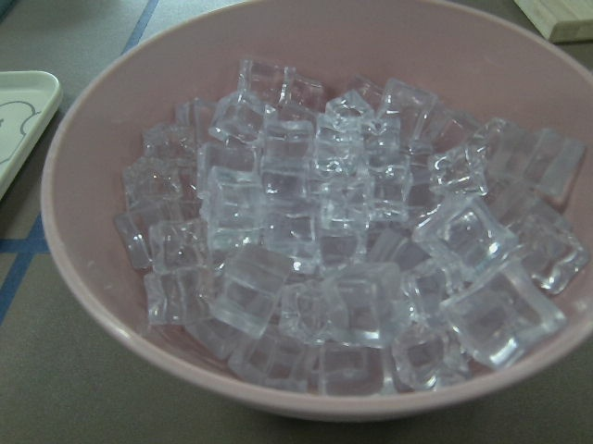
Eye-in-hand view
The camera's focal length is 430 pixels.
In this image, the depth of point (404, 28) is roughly 21.2 centimetres.
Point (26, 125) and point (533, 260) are 33.4 centimetres apart.
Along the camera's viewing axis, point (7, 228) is 25.5 centimetres out.
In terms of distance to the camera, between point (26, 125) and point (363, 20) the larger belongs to point (26, 125).
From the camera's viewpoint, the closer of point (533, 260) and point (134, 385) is point (533, 260).
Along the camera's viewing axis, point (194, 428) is 18.2 centimetres out.
